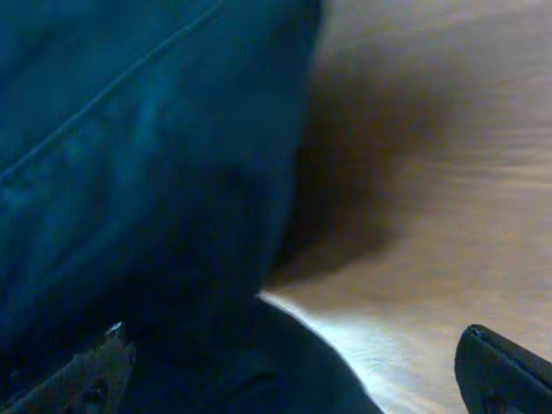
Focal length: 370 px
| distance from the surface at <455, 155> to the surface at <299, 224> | 13.3 cm |
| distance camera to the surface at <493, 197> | 20.6 cm |
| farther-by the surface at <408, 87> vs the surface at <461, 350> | 15.8 cm |
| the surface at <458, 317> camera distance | 21.3 cm |
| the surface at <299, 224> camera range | 30.8 cm |
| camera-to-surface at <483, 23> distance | 21.8 cm |
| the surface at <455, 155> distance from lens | 22.3 cm |
